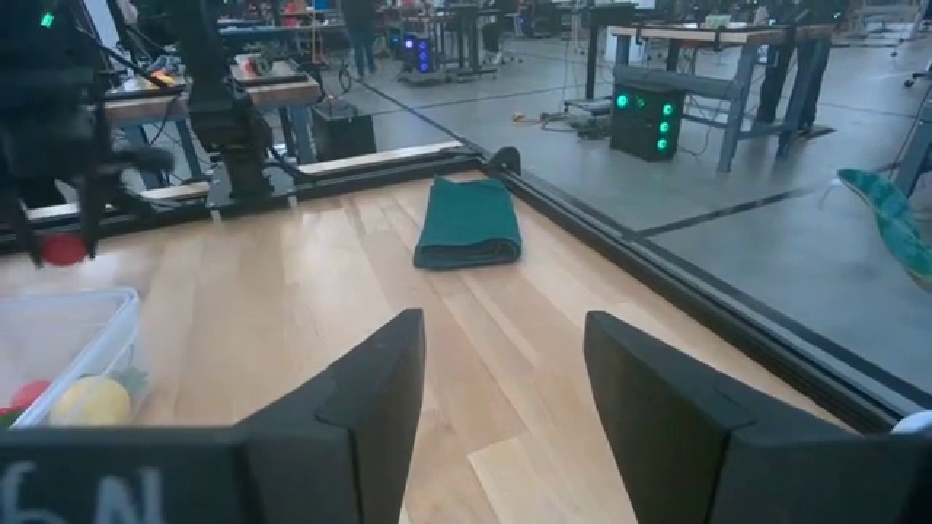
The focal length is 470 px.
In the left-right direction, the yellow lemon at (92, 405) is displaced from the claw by 245 millimetres left.
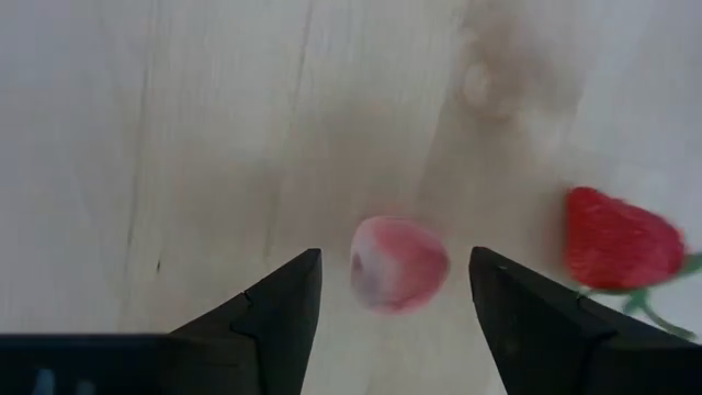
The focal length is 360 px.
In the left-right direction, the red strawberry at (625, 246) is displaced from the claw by 73 millimetres right.
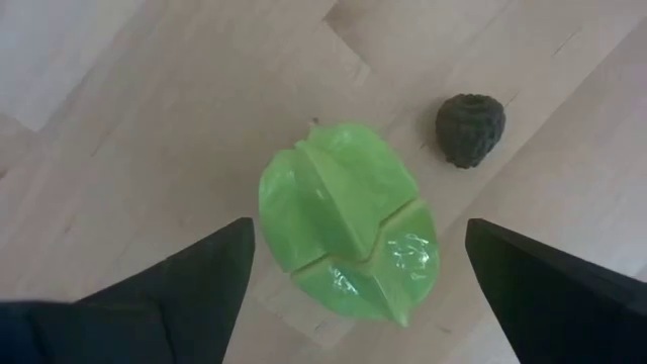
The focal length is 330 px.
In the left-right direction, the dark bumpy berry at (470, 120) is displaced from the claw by 42 millimetres right.
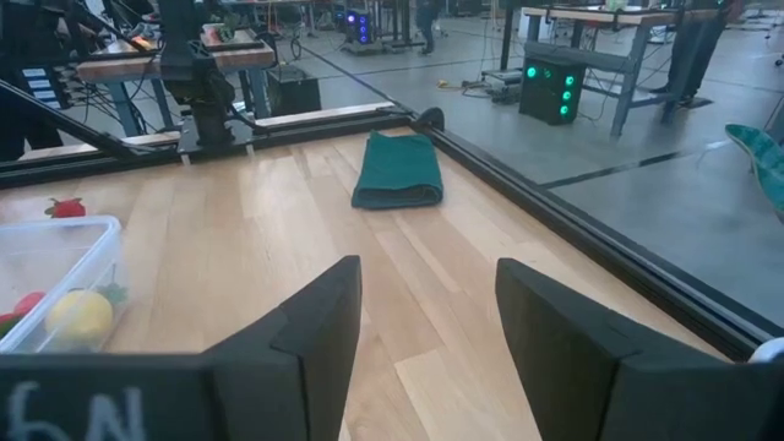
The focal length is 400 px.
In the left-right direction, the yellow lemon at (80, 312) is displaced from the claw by 242 millimetres left.
